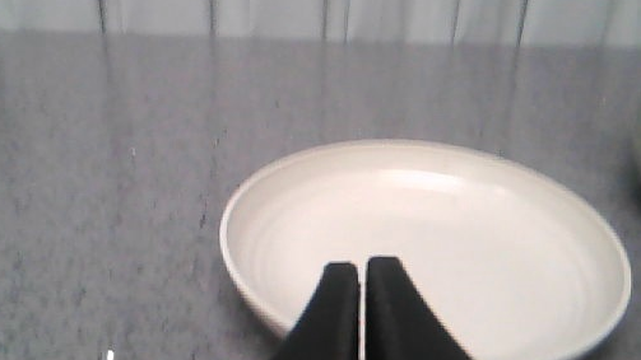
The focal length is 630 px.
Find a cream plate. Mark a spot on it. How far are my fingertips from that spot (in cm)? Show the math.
Where the fingertips would meet: at (358, 298), depth ≈ 12.0 cm
Cream plate: at (518, 265), depth ≈ 32.4 cm
Ahead = object depth − fingertip depth = 32.4 − 12.0 = 20.4 cm
Right of the fingertips ≈ 8.2 cm
Down from the fingertips ≈ 3.3 cm
Distance = √(ahead² + right² + down²) = √(20.4² + 8.2² + 3.3²) = 22.2 cm
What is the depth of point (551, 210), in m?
0.354
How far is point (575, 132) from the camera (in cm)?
52.4
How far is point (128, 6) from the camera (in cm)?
70.7
